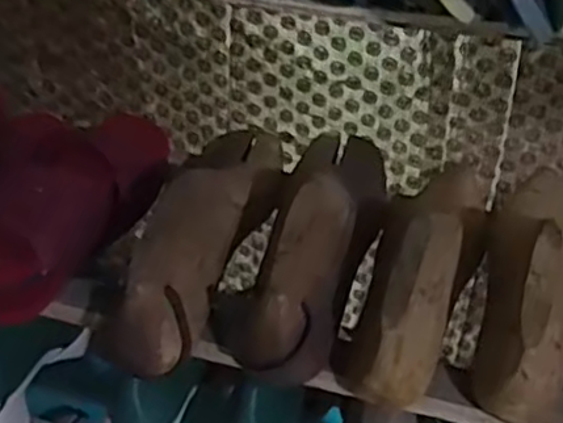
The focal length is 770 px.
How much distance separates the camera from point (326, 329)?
19.16 inches

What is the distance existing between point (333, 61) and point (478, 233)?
0.898 feet

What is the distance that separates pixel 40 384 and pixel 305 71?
1.741ft

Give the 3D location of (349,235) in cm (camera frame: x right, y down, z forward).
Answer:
(4.8, 1.7, 54.1)

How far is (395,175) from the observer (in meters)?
0.80

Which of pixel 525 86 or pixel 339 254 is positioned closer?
pixel 339 254

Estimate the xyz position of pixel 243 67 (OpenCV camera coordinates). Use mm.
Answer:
(-40, -150, 802)

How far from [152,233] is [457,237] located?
0.21 m

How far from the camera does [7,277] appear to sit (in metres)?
0.51

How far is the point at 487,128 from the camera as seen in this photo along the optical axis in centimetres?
74.3

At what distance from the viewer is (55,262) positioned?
0.52m

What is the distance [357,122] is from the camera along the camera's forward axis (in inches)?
30.99

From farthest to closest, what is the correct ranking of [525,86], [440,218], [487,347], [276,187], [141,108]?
[141,108]
[525,86]
[276,187]
[440,218]
[487,347]

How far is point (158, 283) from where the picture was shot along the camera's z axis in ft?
1.56

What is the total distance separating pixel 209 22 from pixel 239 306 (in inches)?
15.28

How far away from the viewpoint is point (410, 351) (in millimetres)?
448

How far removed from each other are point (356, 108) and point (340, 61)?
2.03 inches

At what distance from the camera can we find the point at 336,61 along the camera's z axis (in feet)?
2.50

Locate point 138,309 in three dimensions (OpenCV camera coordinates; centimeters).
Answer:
(-8.6, 5.9, 46.4)

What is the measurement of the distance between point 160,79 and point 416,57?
283 millimetres

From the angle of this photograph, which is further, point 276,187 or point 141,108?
point 141,108

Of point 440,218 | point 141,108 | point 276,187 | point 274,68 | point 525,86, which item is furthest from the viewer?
point 141,108

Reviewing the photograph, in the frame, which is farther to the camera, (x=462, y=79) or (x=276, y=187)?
(x=462, y=79)
